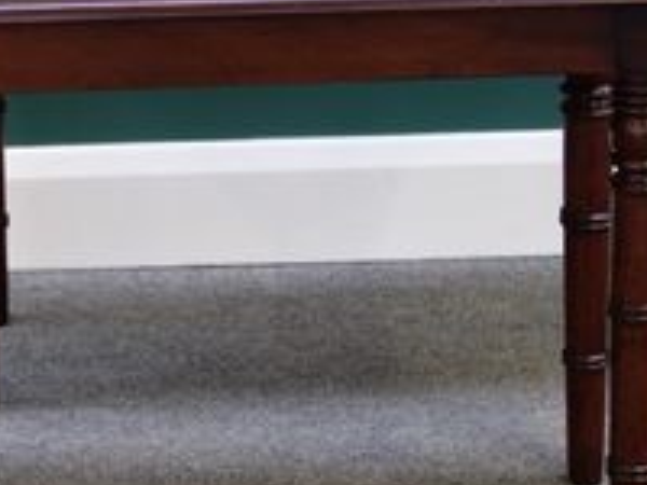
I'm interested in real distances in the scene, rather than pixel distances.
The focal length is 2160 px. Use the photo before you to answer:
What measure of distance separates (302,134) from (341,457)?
0.82 m

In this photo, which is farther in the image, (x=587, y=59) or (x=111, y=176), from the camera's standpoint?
(x=111, y=176)

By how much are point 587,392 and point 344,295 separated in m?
0.78

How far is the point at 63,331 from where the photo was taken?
10.7 feet

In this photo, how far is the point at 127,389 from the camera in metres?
3.03

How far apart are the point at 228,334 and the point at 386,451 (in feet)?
1.63

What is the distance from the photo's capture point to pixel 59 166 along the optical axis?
3.45 meters

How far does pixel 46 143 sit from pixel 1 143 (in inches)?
5.5

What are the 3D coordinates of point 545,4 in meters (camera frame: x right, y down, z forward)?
(0.21, -0.23, 2.11)

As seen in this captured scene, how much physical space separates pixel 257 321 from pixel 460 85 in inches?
20.7

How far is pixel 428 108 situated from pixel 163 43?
138 centimetres

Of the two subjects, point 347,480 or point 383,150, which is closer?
point 347,480

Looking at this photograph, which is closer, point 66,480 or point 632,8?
point 632,8

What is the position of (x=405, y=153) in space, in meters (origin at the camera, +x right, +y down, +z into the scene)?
(0.13, -0.14, 3.47)

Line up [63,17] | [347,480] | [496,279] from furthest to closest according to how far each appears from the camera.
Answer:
[496,279]
[347,480]
[63,17]

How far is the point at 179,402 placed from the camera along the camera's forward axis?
2980mm

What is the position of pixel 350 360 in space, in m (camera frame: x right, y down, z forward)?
(0.04, 0.17, 3.12)

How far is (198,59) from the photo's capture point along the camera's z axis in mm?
2148

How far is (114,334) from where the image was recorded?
3.24 meters

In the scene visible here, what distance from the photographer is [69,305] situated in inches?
132

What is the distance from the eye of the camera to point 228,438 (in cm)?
285

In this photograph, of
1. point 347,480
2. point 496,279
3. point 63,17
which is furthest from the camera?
point 496,279

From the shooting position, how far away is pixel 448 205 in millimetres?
3501
